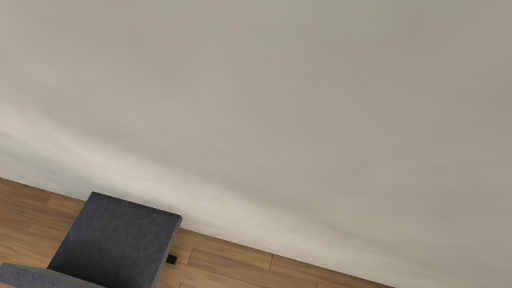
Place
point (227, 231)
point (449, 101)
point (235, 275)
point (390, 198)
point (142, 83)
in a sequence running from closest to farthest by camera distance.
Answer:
point (449, 101) → point (142, 83) → point (390, 198) → point (227, 231) → point (235, 275)

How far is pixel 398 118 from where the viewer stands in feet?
1.660

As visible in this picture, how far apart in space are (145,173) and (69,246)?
0.986 meters

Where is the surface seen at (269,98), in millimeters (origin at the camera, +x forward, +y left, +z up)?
(553, -28, 93)

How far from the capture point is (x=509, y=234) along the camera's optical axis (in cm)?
79.6

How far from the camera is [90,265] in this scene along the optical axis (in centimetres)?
165.3

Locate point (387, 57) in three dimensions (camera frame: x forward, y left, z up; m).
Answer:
(0.403, -0.196, 0.129)

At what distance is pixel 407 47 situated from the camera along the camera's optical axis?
0.382 m

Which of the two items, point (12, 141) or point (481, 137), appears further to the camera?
point (12, 141)

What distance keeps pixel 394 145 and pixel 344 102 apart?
0.169m

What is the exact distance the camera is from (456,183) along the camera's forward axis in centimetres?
64.0

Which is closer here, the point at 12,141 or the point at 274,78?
the point at 274,78

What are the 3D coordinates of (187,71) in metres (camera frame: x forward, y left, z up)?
(0.547, 0.139, 0.147)

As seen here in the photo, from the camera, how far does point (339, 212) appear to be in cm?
100.2

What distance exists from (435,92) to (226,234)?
5.867ft

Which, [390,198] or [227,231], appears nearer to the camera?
[390,198]

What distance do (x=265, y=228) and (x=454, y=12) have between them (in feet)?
4.448

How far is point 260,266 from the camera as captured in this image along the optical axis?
2112mm

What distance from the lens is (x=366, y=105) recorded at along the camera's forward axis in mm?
499

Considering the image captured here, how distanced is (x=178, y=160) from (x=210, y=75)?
20.25 inches

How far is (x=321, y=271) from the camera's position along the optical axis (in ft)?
6.877

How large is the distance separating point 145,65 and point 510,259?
133.2 cm

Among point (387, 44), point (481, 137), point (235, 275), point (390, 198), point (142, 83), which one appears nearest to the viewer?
point (387, 44)
